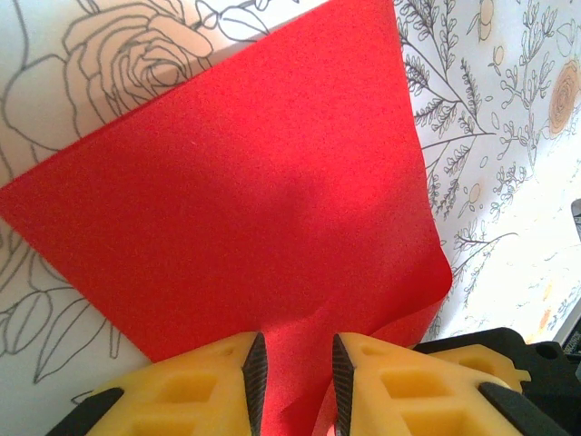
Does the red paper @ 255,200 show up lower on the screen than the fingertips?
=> no
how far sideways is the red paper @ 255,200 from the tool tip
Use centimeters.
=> left by 1.0
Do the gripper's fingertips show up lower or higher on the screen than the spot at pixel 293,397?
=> higher
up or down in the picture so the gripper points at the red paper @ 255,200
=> up
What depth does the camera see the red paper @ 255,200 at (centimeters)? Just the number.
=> 8.0
